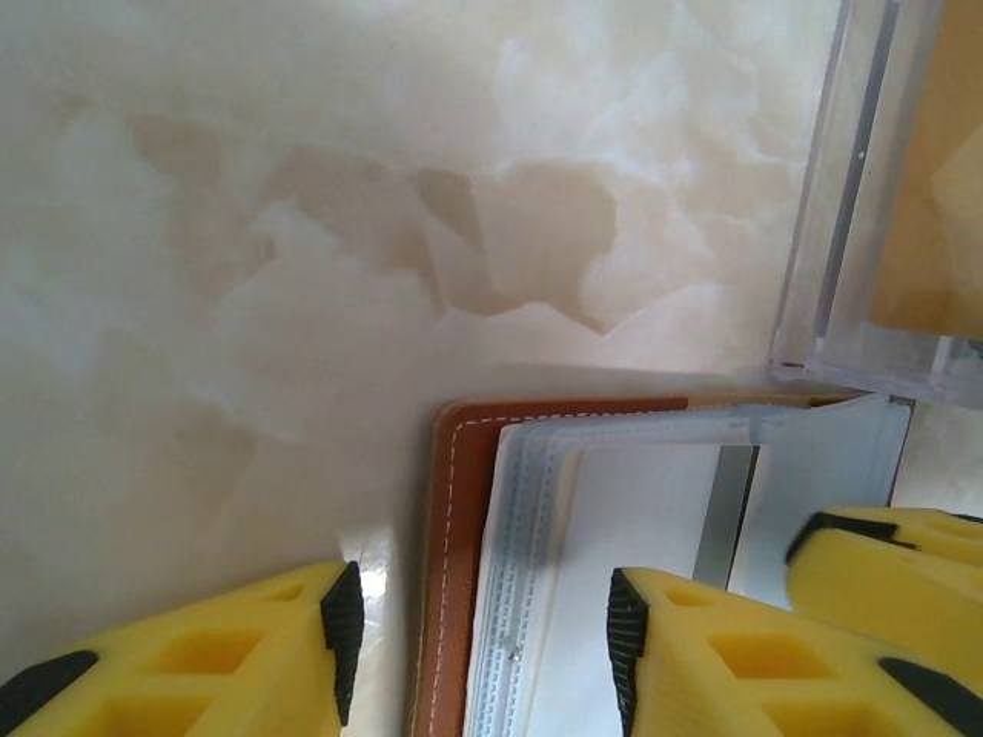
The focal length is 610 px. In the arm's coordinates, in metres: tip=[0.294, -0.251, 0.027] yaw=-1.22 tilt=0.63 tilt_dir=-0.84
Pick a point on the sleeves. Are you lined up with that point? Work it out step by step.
Sleeves: at (530, 524)
Where the gripper would land if lowered vertically: (458, 570)
Offset right in the picture ≈ 0.013 m
Offset up in the picture ≈ 0.006 m
Picture right, in the arm's axes = (cos(yaw), sin(yaw)) = (cos(-1.22), sin(-1.22)) = (0.344, -0.939)
Picture up, in the arm's axes = (-sin(yaw), cos(yaw)) = (0.939, 0.344)
Move = offset right × picture right + offset up × picture up = 0.013 × (0.344, -0.939) + 0.006 × (0.939, 0.344) = (0.010, -0.010) m
New position = tip + move = (0.294, -0.251) + (0.010, -0.010) = (0.304, -0.261) m
Length of the move = √(0.010² + (-0.010)²) = 0.014 m
Lined up (within 0.02 m)? 0.014 < 0.02, so yes
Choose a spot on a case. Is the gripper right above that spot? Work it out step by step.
Case: at (860, 201)
Where the gripper would land if lowered vertically: (458, 570)
Offset right in the picture ≈ 0.118 m
Offset up in the picture ≈ 0.062 m
Picture right, in the arm's axes = (cos(yaw), sin(yaw)) = (cos(-1.22), sin(-1.22)) = (0.344, -0.939)
Picture up, in the arm's axes = (-sin(yaw), cos(yaw)) = (0.939, 0.344)
Move = offset right × picture right + offset up × picture up = 0.118 × (0.344, -0.939) + 0.062 × (0.939, 0.344) = (0.099, -0.089) m
New position = tip + move = (0.294, -0.251) + (0.099, -0.089) = (0.393, -0.340) m
Length of the move = √(0.099² + (-0.089)²) = 0.133 m
Lined up (within 0.02 m)? 0.133 ≥ 0.02, so no
